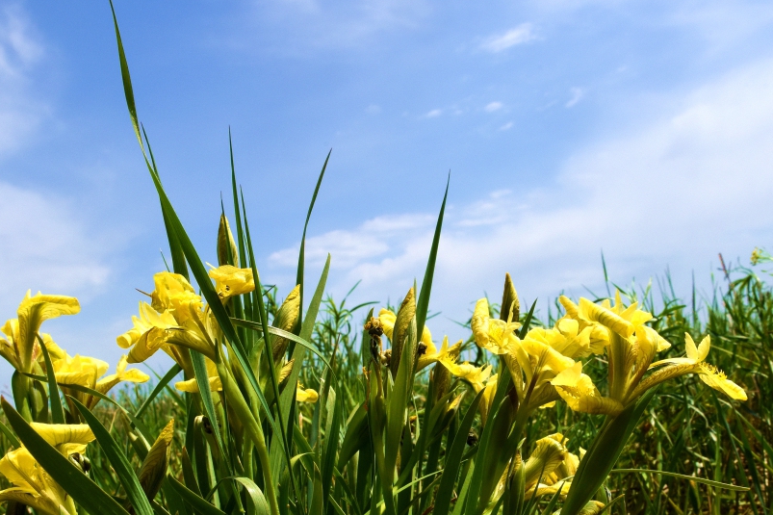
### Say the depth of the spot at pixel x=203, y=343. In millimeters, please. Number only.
352

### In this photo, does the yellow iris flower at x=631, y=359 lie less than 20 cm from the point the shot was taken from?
No

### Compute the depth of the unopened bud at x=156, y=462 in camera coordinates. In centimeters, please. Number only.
34.7

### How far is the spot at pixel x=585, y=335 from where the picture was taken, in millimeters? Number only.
354

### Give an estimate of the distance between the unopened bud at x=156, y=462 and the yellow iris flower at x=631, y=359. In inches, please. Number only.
6.6

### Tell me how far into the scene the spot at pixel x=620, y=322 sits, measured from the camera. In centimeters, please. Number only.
33.1

